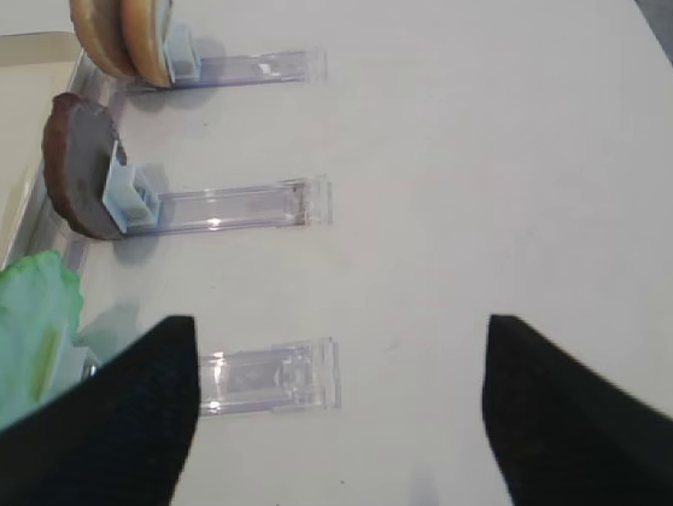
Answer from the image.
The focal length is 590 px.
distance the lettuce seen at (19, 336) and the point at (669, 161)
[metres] 0.410 m
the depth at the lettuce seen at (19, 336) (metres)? 0.284 m
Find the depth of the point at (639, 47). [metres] 0.472 m
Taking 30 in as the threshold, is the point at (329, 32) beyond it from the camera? No
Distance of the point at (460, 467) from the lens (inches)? 11.9 in
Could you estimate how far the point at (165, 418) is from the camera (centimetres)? 10.3 cm
